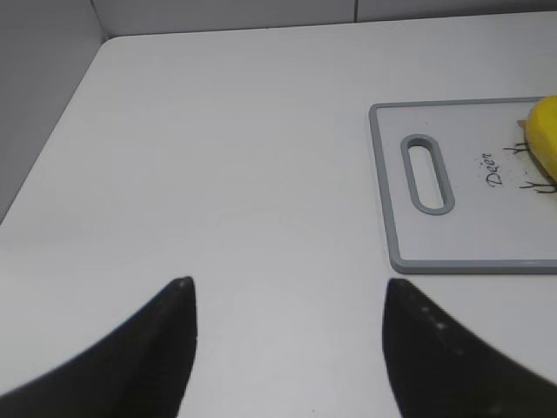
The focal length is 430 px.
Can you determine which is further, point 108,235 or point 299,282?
point 108,235

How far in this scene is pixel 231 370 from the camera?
0.330 meters

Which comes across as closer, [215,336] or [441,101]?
[215,336]

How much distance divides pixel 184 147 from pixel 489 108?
1.158ft

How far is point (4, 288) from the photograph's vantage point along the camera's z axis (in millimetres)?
393

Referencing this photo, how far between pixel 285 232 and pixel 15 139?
0.317 m

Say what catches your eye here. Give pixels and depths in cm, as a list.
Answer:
- wall (43, 105): 52.2 cm

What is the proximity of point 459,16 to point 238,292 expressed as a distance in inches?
20.78

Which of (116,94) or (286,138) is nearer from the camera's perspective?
(286,138)

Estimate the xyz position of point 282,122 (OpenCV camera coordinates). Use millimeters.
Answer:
(2, -89, 515)

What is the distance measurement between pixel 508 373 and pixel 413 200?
1.162 feet

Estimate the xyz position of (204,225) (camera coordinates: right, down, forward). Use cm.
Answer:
(-7.5, 2.9, 42.3)

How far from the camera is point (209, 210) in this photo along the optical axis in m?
0.434

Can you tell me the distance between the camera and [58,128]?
0.540 metres

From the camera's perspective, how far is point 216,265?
0.392 metres

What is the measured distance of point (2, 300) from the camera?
38.5cm

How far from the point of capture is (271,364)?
1.084 ft

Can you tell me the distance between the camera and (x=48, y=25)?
0.533m
